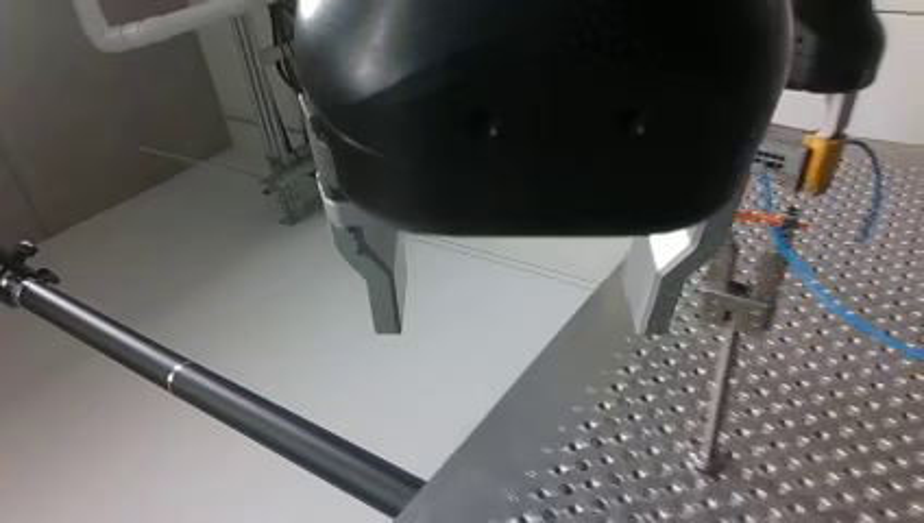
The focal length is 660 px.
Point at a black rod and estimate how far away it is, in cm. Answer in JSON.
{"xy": [380, 484], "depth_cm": 42.9}
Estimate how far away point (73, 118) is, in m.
2.279
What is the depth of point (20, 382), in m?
1.676
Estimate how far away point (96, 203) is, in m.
2.417
